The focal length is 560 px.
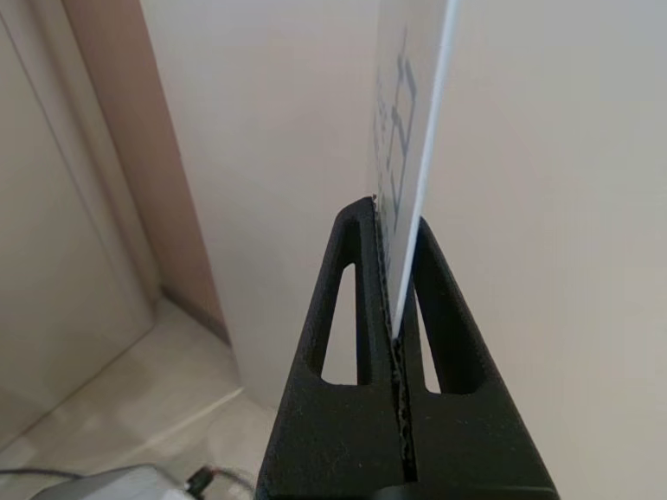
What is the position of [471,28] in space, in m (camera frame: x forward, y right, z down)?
(0.369, 0.091, -0.147)

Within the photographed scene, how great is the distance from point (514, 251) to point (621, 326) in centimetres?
10.3

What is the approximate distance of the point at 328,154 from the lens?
0.530 m

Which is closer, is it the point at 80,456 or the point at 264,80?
the point at 264,80

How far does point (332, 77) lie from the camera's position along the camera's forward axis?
46.8 centimetres

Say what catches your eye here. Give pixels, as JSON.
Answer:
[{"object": "card", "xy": [405, 120]}]

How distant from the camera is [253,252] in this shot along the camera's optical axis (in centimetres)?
74.0

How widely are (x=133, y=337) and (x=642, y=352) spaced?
98.6 centimetres

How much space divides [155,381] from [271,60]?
815mm

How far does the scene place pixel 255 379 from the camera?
3.388 ft

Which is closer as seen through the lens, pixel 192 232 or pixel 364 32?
pixel 364 32

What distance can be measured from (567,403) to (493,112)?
1.037 ft

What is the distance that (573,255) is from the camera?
1.432ft

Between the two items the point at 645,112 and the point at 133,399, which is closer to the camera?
the point at 645,112

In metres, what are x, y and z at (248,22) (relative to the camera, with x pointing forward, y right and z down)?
(0.484, -0.074, -0.199)

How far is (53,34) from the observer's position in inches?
31.72

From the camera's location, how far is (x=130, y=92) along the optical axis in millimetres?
819

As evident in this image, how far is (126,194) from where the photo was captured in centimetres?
103.8
